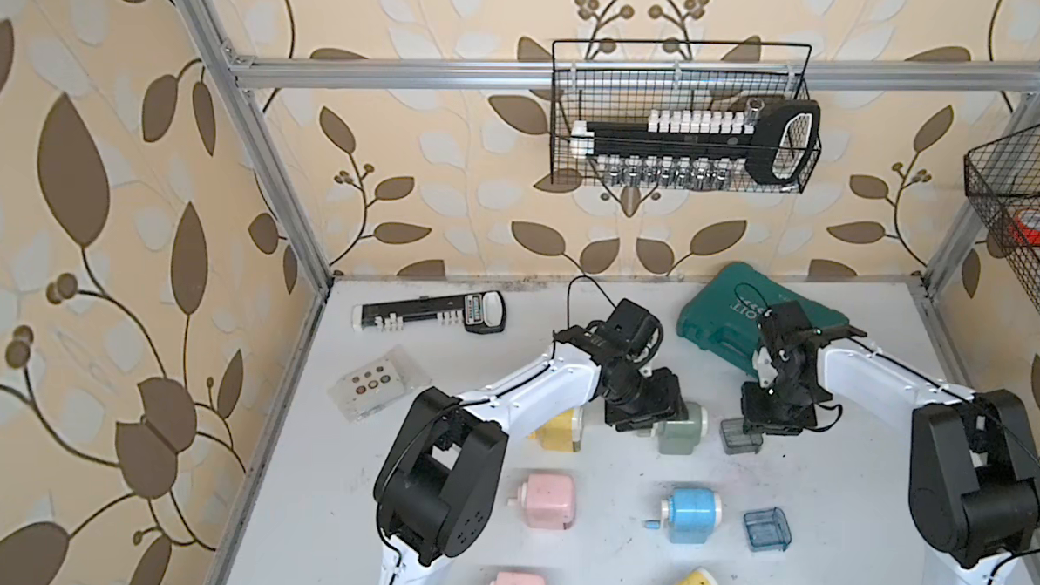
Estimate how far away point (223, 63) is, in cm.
90.9
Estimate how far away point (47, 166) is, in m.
0.638
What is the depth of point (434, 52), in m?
0.921
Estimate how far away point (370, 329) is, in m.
1.152
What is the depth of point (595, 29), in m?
0.899
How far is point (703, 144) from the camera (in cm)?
85.9
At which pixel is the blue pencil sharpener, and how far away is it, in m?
(688, 514), 0.850 m
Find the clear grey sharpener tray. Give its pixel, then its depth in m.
(735, 442), 1.000 m
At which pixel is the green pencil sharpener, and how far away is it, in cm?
(677, 438), 95.6 cm
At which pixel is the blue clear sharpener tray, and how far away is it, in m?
(768, 530), 0.920 m
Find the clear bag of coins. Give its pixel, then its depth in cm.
(395, 374), 105.8 cm
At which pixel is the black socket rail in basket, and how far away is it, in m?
(776, 141), 0.850 m
